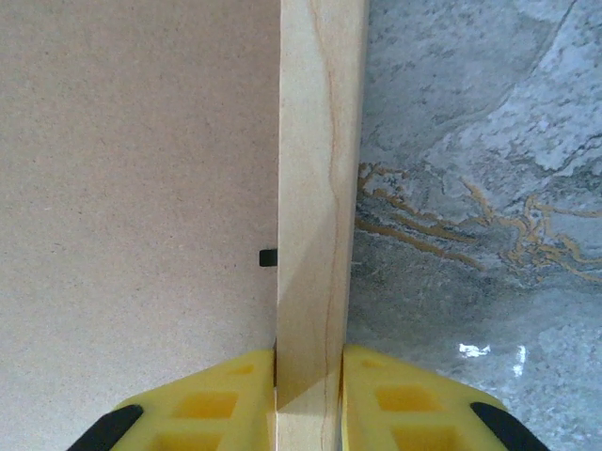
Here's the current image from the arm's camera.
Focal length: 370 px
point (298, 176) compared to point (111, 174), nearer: Point (298, 176)
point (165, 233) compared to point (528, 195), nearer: Point (528, 195)
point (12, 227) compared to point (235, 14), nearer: Point (235, 14)
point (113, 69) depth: 9cm
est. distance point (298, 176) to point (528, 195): 5cm
